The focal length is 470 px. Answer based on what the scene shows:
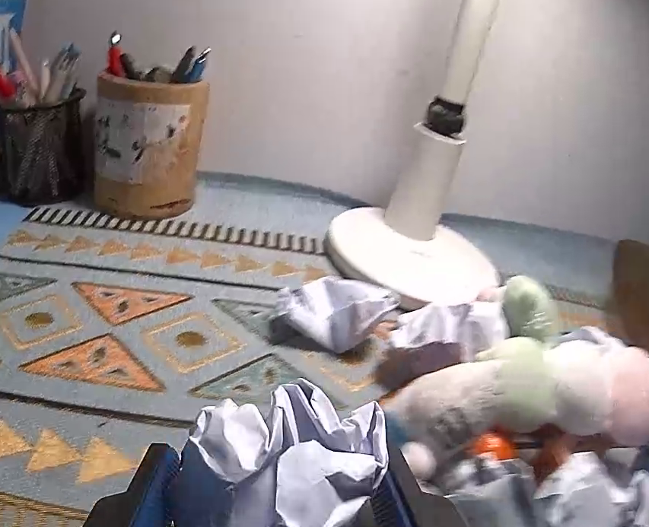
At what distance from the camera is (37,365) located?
22.6cm

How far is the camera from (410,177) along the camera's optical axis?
41.6 cm

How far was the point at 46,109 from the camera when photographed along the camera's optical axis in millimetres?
340

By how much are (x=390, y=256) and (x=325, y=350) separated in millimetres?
128

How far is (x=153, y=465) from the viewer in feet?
0.31

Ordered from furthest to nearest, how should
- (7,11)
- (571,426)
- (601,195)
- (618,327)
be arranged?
(601,195)
(618,327)
(7,11)
(571,426)

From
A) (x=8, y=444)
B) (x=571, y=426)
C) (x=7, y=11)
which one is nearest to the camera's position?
(x=8, y=444)

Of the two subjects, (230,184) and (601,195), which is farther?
(601,195)

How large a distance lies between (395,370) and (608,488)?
0.16 m

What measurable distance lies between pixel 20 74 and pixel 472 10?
1.270ft

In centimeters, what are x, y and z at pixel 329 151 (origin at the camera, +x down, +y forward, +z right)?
(-11.6, 47.4, 0.7)

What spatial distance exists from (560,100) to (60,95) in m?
0.50

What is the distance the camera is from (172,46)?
1.311 feet

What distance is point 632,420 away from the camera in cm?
20.1

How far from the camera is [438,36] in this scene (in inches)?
16.49

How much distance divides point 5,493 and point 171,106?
0.30 m

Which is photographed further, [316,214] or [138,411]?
[316,214]

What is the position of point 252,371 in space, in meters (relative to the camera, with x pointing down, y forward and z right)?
(0.063, 0.267, -0.042)

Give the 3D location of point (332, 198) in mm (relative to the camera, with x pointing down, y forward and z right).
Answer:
(-70, 501, 10)

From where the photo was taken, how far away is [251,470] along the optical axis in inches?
3.33

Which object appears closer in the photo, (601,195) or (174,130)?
(174,130)

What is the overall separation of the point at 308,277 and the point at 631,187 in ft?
1.51

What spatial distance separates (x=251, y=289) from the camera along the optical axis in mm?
337
